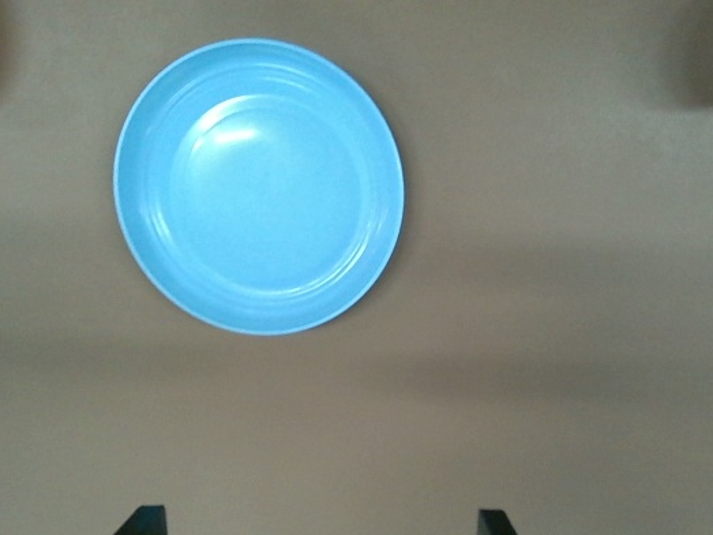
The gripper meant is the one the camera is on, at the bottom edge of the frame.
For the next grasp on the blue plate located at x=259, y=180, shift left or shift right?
Left
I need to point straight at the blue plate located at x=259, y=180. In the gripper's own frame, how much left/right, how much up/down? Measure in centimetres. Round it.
Left by 6 centimetres, up by 14 centimetres
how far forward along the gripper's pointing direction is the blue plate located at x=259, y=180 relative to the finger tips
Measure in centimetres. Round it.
23 centimetres
